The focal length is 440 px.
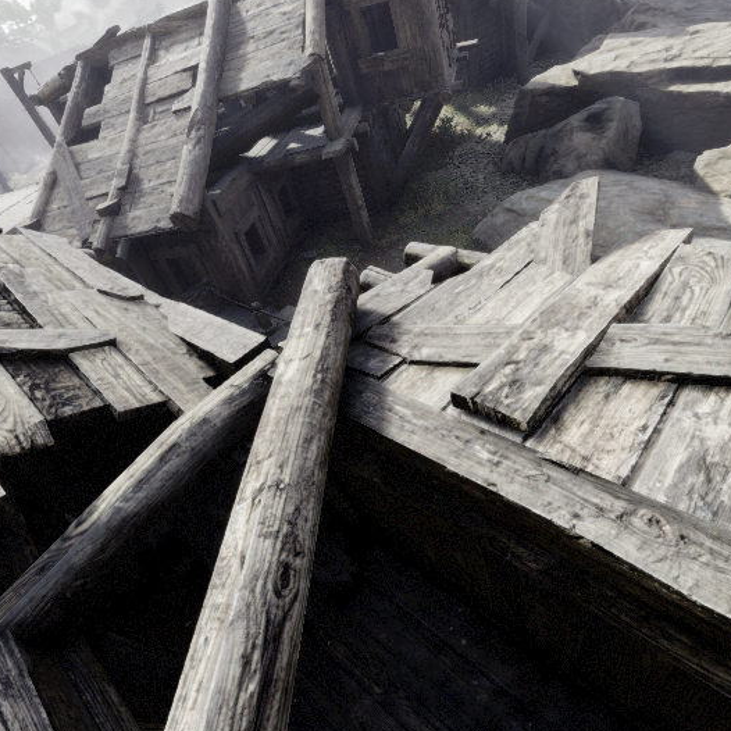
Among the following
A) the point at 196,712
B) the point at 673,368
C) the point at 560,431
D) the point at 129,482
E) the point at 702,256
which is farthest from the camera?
the point at 702,256

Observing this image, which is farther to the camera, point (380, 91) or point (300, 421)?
point (380, 91)

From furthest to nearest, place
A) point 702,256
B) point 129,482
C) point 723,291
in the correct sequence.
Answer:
point 702,256 → point 723,291 → point 129,482

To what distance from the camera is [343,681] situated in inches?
174

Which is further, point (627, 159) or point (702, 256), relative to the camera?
point (627, 159)

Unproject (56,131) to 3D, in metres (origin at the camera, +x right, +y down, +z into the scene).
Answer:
(-42.69, -32.27, 60.12)

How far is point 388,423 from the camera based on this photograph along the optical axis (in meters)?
2.75

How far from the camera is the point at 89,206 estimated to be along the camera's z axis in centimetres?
997

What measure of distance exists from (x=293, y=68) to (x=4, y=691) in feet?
34.5

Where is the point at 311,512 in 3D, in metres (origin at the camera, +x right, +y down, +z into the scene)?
(-0.26, 0.72, 2.15)

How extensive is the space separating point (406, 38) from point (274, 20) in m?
3.07

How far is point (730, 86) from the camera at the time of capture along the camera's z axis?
10107 millimetres

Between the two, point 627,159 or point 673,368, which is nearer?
point 673,368

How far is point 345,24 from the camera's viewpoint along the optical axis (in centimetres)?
1064

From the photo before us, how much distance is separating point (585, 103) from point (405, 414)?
13.4 m

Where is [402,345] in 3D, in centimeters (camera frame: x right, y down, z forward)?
(26, -15, 327)

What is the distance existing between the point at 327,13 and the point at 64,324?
404 inches

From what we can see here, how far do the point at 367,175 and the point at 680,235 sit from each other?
33.0 feet

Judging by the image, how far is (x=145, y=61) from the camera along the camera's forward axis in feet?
35.7

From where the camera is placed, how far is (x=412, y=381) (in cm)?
298

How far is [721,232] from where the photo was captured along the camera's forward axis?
800cm

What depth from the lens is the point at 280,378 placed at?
271cm

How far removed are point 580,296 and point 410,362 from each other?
1415mm
